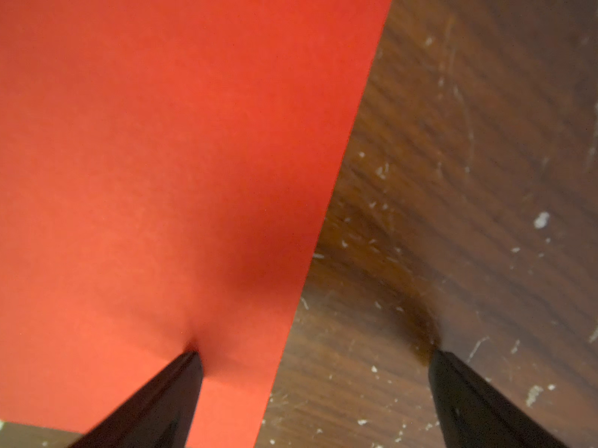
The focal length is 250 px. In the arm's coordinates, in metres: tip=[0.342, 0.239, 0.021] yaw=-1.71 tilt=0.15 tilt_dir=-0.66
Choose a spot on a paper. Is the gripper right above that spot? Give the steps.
Paper: pixel (143, 129)
Spot straight below the gripper: (306, 355)
Offset right in the image ≈ -0.045 m
Offset up in the image ≈ 0.079 m
Image right, in the arm's axes = (cos(yaw), sin(yaw)) = (cos(-1.71), sin(-1.71)) = (-0.139, -0.990)
Image up, in the arm's axes = (-sin(yaw), cos(yaw)) = (0.990, -0.139)
Move = offset right × image right + offset up × image up = -0.045 × (-0.139, -0.990) + 0.079 × (0.990, -0.139) = (0.084, 0.034) m
Goal = tip + move = (0.342, 0.239) + (0.084, 0.034) = (0.426, 0.273) m
Length of the move = √(0.084² + 0.034²) = 0.091 m
Lined up (within 0.02 m)? 0.091 ≥ 0.02, so no
